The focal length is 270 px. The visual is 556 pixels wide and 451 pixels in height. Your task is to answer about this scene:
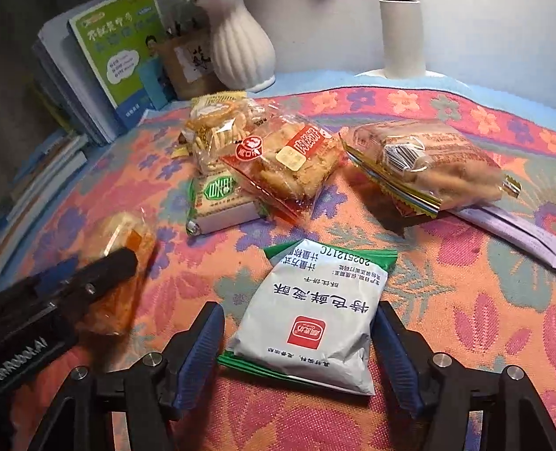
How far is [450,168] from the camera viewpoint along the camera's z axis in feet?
0.366

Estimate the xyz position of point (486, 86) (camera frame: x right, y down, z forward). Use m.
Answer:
(0.278, -0.194, 0.249)

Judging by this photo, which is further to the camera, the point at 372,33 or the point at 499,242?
the point at 372,33

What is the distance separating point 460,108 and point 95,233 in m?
0.294

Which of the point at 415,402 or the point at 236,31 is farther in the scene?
the point at 236,31

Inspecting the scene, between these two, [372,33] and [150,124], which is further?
[150,124]

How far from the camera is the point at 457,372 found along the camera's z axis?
0.196 feet

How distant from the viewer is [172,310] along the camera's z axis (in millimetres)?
145

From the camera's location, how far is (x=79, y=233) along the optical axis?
227mm

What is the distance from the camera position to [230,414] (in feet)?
0.326

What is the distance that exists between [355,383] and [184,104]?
0.453 m

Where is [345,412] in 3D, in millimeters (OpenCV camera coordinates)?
(27, 77, 89)

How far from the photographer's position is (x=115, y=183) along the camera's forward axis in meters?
0.270

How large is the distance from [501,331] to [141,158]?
36.1 centimetres

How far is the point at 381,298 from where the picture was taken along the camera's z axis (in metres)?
0.119

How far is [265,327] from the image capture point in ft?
0.347

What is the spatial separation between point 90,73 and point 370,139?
18.06 inches

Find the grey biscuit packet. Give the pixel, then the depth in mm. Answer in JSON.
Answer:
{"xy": [309, 316], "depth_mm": 105}
